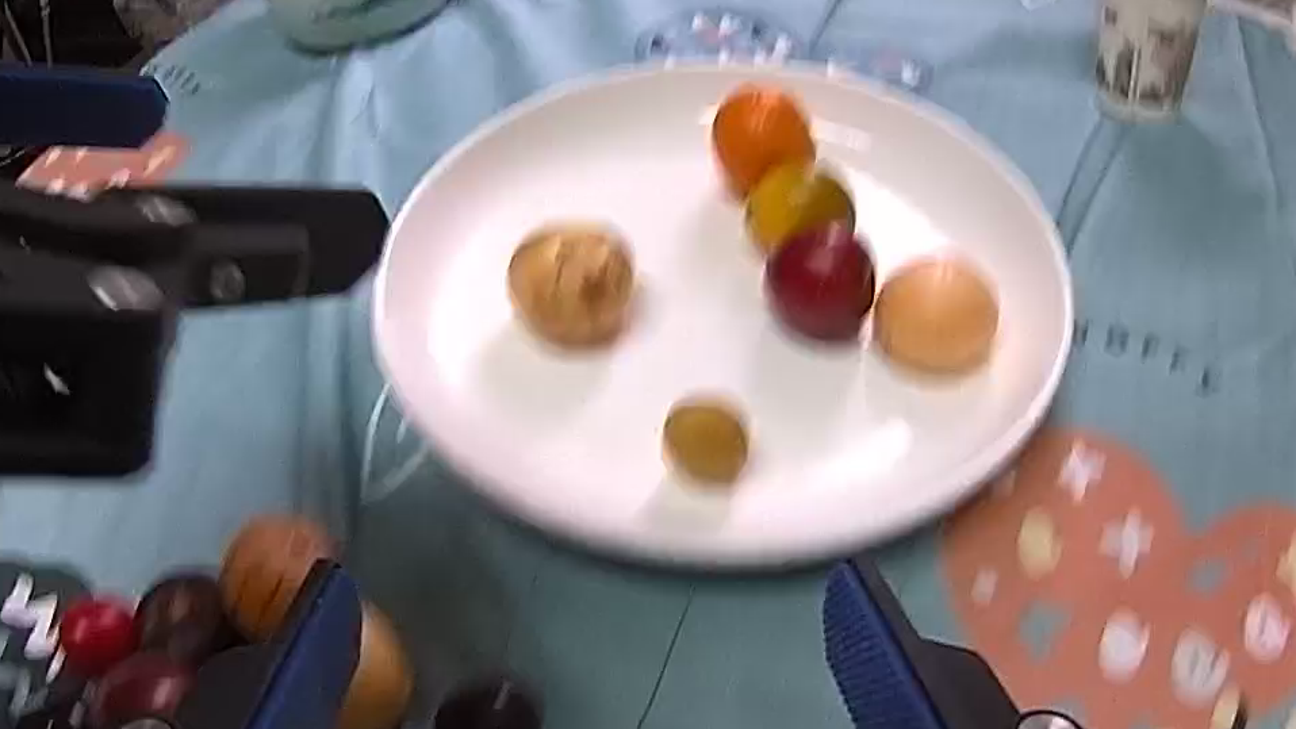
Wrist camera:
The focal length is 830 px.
Where along the depth axis is the red fruit at (823, 284), counting from the camera?
10.6 inches
Width of the red fruit at (823, 284) please.
1.5 inches
Tell me how far into the scene the white plate sits, measured from the camera.
10.2 inches
